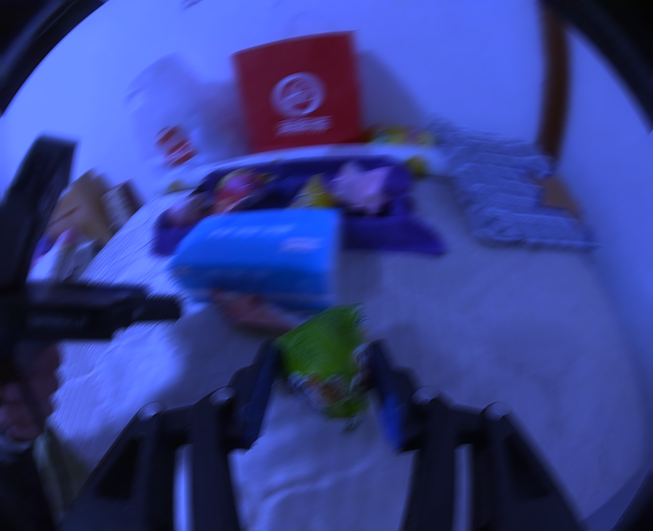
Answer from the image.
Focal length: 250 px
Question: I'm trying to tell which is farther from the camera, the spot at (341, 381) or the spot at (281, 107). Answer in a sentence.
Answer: The farther one is the spot at (281, 107).

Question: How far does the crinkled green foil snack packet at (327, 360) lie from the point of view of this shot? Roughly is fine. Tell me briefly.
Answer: Approximately 0.10 meters.

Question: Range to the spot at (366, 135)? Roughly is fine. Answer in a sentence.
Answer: That's 0.43 meters.

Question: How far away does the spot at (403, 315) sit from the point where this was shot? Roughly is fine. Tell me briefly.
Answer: Depth: 0.21 meters.

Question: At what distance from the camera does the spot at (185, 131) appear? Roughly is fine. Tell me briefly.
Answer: Estimated at 0.39 meters.

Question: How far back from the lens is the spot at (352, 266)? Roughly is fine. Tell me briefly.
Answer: Depth: 0.26 meters.

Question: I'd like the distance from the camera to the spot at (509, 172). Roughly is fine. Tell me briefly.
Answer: 0.32 meters or so.

